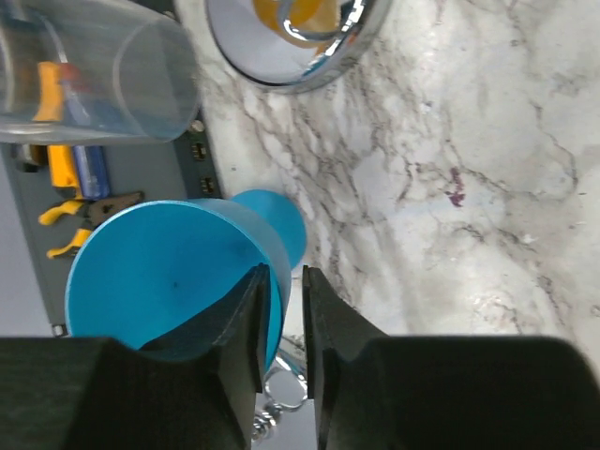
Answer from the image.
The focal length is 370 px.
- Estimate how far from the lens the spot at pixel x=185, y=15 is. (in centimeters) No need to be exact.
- About 32 centimeters
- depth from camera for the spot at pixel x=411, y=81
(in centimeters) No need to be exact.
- About 23 centimeters
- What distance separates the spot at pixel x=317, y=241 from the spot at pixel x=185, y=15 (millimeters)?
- About 228 millimeters
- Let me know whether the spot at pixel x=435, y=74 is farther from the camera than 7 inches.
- Yes
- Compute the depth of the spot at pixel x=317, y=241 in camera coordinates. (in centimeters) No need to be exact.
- About 29 centimeters
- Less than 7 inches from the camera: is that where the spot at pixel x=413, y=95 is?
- No
